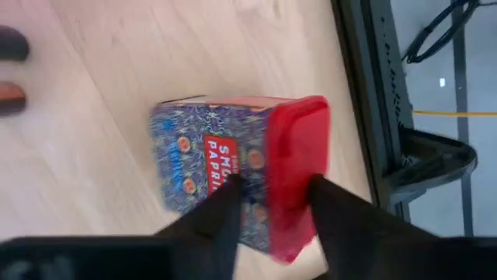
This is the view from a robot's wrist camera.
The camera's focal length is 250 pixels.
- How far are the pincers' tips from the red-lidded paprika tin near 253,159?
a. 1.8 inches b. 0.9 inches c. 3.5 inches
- b.
